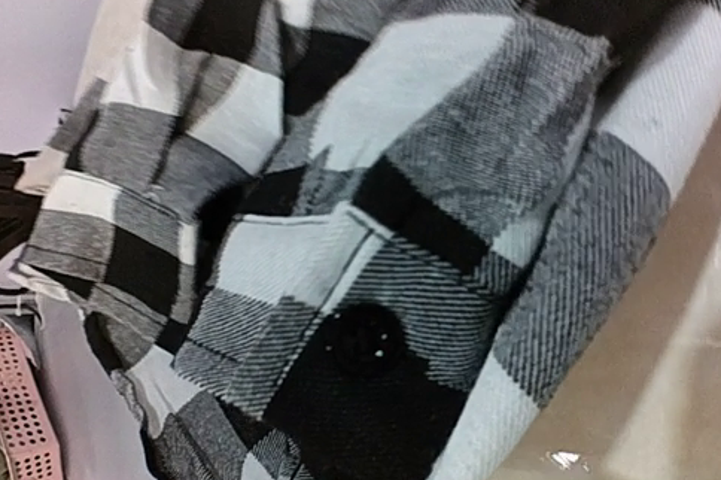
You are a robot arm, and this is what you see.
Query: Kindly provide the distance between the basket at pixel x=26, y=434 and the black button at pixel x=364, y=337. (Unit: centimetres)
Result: 70.5 centimetres
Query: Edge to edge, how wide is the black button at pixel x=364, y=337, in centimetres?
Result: 1.5 centimetres
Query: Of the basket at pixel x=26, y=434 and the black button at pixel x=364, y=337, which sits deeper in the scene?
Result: The basket
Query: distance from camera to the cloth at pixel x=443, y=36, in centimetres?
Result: 11.4 centimetres
